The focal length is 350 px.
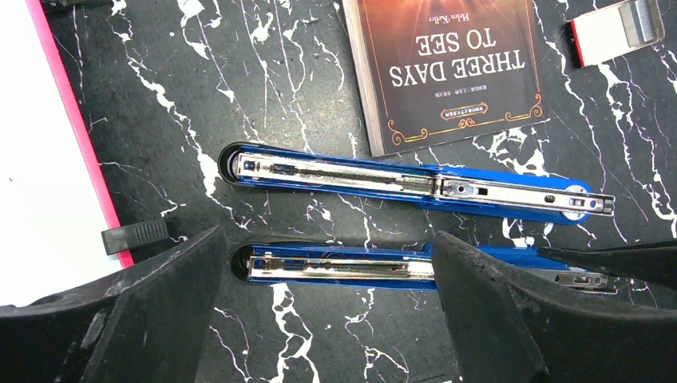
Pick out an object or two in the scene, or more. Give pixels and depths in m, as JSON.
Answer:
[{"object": "brown-covered book", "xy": [455, 64], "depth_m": 0.245}]

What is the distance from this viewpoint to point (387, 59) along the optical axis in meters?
0.228

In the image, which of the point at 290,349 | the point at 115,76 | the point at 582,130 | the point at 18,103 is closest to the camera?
the point at 18,103

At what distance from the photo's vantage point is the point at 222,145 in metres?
0.229

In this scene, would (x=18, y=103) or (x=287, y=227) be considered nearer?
(x=18, y=103)

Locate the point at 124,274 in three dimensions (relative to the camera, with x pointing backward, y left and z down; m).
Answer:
(-0.093, 0.056, 0.021)

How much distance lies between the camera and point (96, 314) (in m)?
0.068

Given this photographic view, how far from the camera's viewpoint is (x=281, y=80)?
0.768 ft

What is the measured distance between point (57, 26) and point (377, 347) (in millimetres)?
300

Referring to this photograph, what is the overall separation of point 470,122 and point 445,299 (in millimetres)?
160

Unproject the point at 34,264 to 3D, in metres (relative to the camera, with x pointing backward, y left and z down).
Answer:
(-0.158, 0.138, 0.032)

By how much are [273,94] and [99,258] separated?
141mm

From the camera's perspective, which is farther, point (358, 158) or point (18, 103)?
point (358, 158)

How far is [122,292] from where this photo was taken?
7.9cm

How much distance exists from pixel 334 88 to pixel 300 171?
0.069 m

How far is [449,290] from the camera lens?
12.7cm

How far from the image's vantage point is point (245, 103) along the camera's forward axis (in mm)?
231

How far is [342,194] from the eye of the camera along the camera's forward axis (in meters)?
0.246
